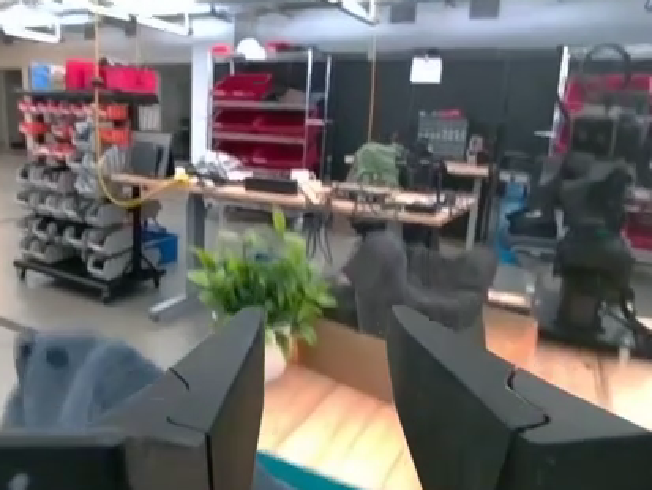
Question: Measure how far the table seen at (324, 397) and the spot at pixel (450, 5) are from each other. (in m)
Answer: 4.43 metres.

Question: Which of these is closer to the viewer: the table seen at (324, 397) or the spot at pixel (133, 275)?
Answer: The table seen at (324, 397).

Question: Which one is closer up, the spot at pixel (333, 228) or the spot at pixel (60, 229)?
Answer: The spot at pixel (333, 228).

